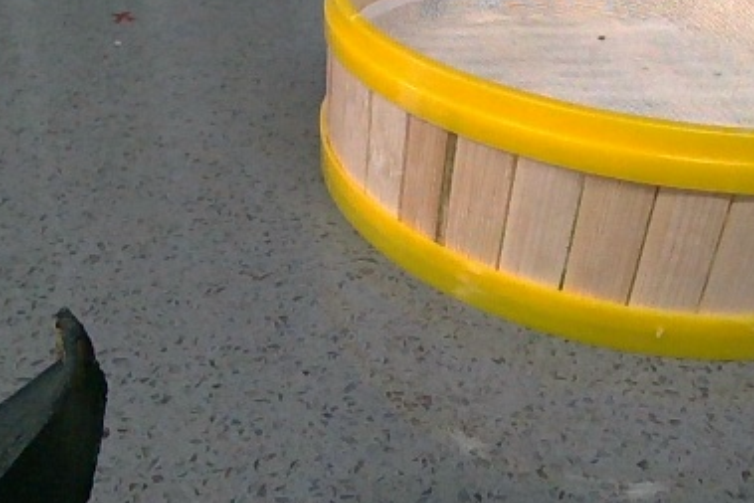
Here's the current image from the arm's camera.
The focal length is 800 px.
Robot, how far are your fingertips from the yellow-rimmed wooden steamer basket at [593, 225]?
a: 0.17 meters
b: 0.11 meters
b
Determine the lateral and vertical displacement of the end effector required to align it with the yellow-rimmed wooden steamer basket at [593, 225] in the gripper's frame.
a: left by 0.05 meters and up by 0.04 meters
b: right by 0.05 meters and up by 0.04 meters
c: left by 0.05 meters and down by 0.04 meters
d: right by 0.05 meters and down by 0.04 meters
d
